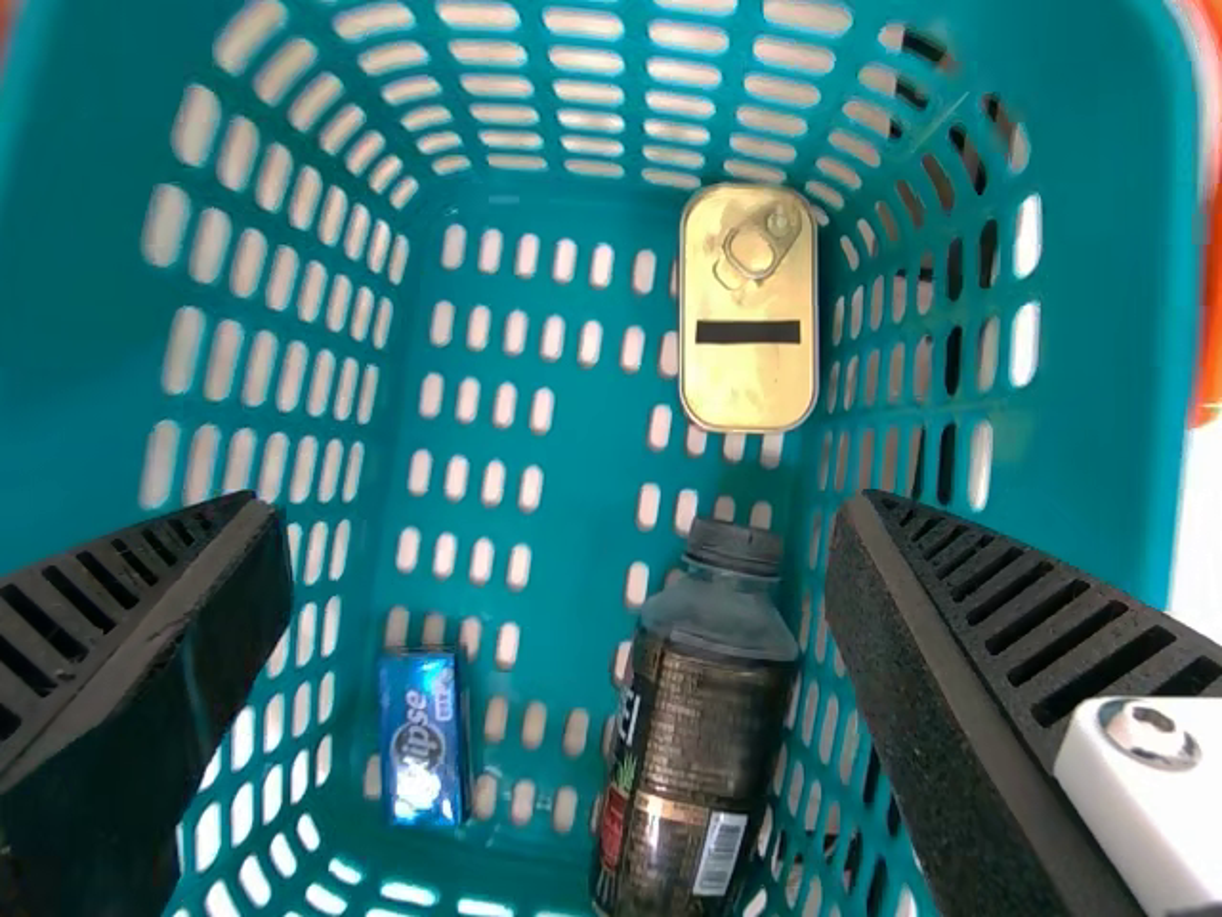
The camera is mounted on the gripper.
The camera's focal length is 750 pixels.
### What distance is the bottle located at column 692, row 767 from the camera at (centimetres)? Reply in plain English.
The bottle located at column 692, row 767 sits 28.1 centimetres from the camera.

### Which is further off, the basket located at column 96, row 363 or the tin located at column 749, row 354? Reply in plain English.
When the basket located at column 96, row 363 and the tin located at column 749, row 354 are compared by camera distance, the farther is the tin.

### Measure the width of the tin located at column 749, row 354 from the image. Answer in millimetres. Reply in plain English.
The breadth of the tin located at column 749, row 354 is about 57 millimetres.

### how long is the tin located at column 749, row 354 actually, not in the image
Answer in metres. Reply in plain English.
Along its longest axis, the tin located at column 749, row 354 measures 0.101 metres.

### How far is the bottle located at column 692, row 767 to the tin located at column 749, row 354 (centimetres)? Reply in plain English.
The distance from the bottle located at column 692, row 767 to the tin located at column 749, row 354 is 16.3 centimetres.

